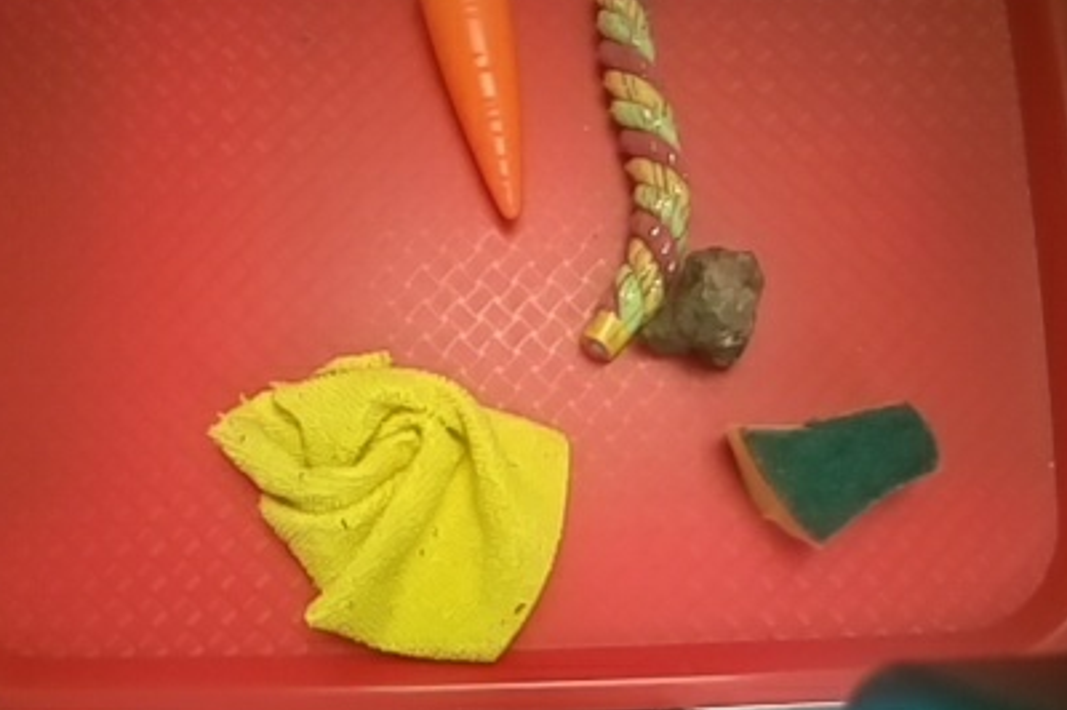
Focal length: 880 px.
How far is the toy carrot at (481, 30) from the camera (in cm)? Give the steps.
Actual size ≈ 2.7 cm
Endpoints: (431, 39), (512, 25)
Size in pixels = √((512 - 431)² + (39 - 25)²) = 82 px
Depth = focal length · actual size / size in pixels = 880 · 2.7 / 82 = 29.0 cm
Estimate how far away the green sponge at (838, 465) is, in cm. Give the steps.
Actual size ≈ 3.3 cm
Endpoints: (830, 417), (848, 525)
Size in pixels = √((848 - 830)² + (525 - 417)²) = 109 px
Depth = focal length · actual size / size in pixels = 880 · 3.3 / 109 = 26.6 cm
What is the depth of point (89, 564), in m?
0.29
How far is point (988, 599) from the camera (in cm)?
29.3
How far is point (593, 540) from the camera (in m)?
0.29
